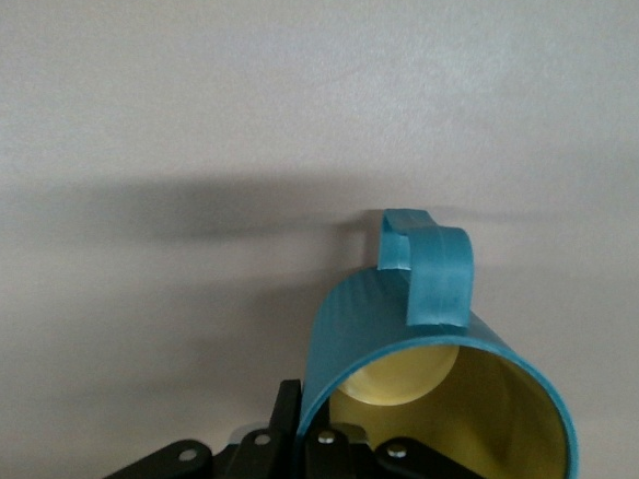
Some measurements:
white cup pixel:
can't see any white cup
